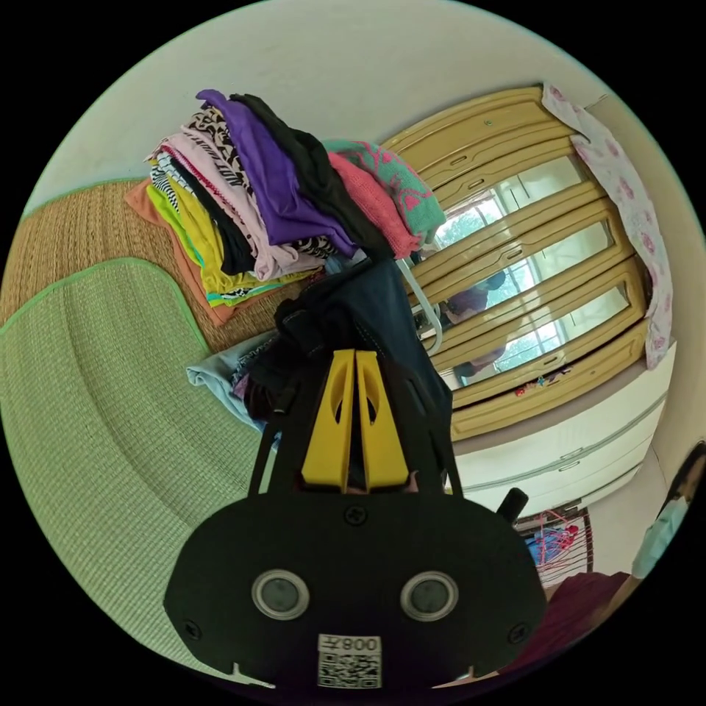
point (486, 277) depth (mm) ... 1030
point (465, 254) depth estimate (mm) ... 1021
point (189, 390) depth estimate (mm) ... 305
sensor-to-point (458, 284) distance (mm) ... 1129
